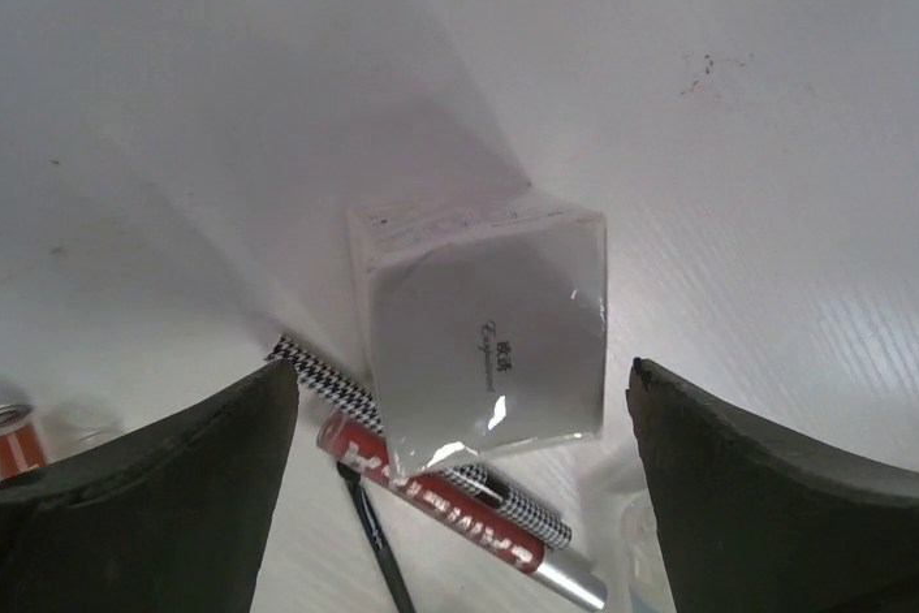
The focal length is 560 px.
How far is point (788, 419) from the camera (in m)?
0.22
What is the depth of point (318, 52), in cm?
14.0
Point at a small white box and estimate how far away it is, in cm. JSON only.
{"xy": [478, 271], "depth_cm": 12.1}
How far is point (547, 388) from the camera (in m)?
0.14
